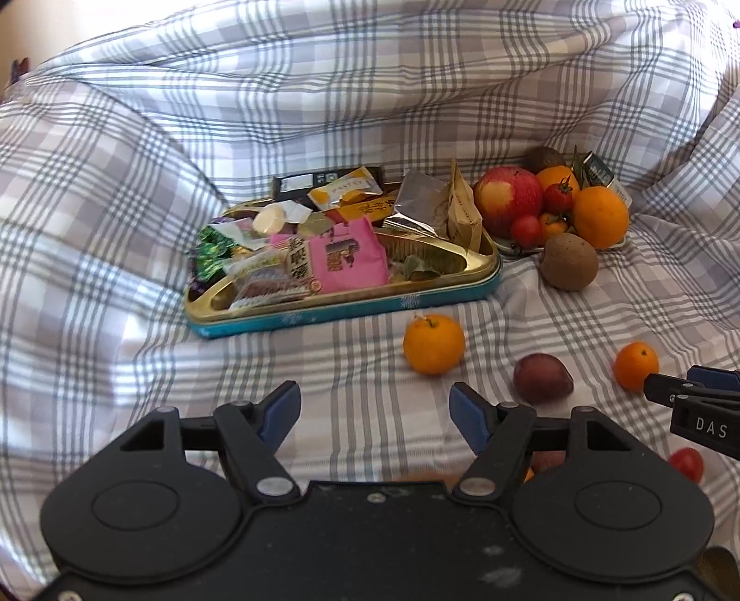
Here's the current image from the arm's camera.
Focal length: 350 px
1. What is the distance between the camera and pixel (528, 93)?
Estimated at 34.5 centimeters.
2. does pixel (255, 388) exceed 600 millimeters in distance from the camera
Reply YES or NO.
NO
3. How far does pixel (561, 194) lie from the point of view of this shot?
That's 31.2 centimeters.
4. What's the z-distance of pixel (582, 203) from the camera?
About 30.4 centimeters from the camera.
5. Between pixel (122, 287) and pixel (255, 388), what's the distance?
That's roughly 17.8 centimeters.
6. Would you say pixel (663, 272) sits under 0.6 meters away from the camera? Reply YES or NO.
YES
